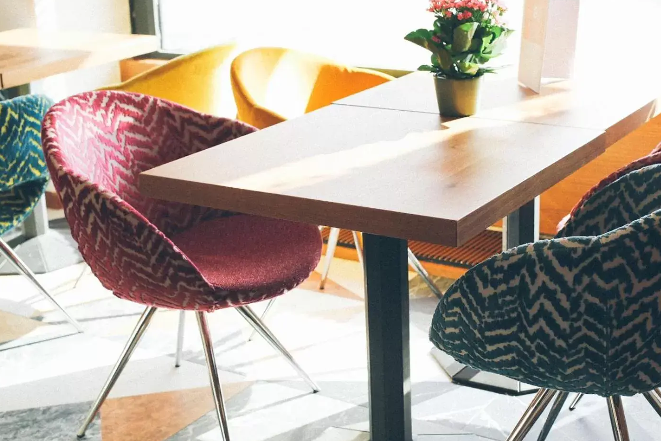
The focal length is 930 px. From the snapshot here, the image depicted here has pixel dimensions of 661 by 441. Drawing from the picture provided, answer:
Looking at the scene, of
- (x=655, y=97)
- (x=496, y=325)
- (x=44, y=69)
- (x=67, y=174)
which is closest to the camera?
(x=496, y=325)

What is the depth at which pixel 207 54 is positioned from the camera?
3.31 meters

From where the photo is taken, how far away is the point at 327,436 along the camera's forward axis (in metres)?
2.39

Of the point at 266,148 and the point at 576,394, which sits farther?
the point at 576,394

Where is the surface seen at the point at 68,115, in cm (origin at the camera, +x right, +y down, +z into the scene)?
(-65, -26, 231)

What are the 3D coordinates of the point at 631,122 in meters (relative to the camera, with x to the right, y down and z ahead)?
(0.74, -0.24, 2.28)

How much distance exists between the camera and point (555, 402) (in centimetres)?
230

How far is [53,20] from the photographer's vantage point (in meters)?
4.09

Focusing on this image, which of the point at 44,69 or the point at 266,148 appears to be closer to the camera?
the point at 266,148

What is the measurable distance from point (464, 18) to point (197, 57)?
1.36m

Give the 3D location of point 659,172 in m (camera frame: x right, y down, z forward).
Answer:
(0.65, -0.09, 1.84)

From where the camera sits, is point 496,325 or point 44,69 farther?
point 44,69

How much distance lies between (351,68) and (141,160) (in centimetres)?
98

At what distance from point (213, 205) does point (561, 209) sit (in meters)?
1.82

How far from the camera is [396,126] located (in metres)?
2.22

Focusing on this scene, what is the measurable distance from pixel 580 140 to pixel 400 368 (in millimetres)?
636

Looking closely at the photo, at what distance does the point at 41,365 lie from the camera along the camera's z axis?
112 inches

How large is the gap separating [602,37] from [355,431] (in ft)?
5.89

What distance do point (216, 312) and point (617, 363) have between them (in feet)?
6.03

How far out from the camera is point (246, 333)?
9.91ft

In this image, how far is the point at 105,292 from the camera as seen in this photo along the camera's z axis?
3393 mm

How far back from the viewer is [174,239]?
2472mm

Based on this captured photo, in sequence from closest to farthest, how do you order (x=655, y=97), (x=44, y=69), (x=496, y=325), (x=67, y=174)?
1. (x=496, y=325)
2. (x=67, y=174)
3. (x=655, y=97)
4. (x=44, y=69)
